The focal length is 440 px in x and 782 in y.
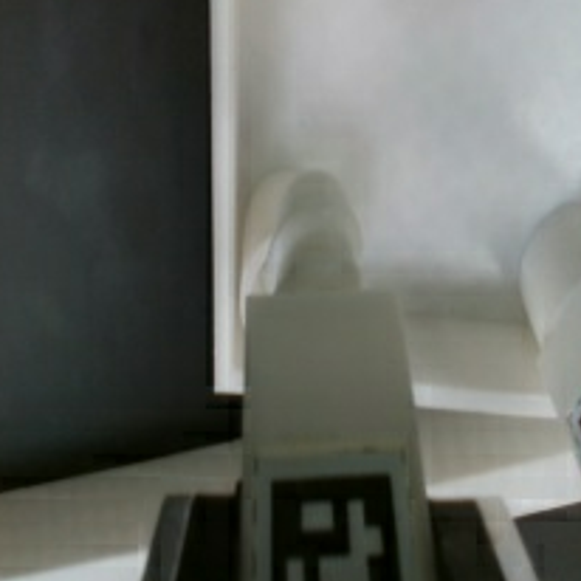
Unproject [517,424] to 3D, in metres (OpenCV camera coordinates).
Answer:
(0.100, 0.033, 0.195)

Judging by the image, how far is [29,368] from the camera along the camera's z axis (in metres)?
0.20

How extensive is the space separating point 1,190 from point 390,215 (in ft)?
0.48

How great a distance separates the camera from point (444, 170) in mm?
165

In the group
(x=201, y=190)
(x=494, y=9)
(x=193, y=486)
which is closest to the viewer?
(x=494, y=9)

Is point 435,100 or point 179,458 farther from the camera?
point 179,458

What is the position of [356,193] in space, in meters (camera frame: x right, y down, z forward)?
(0.025, -0.021, 0.167)

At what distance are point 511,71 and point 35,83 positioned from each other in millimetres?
165

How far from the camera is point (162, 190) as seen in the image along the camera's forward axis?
0.17 metres

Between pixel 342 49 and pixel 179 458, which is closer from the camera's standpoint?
pixel 342 49

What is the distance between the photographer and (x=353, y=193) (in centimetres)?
16.7

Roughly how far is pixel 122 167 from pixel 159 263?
2.6 cm

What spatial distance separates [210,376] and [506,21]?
14.1cm

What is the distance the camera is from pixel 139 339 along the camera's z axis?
193mm

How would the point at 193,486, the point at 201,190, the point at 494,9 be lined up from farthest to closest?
the point at 193,486 > the point at 201,190 > the point at 494,9

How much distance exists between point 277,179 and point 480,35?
0.244 feet

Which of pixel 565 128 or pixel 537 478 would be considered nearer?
pixel 565 128

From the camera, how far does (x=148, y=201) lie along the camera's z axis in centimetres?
17.1

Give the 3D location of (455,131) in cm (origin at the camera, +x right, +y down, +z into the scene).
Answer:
(6.0, -3.3, 16.1)

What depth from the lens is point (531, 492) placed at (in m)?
0.19

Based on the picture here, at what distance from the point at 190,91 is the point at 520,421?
15.9 cm

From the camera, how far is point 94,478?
0.709 ft

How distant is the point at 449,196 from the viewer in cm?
16.8
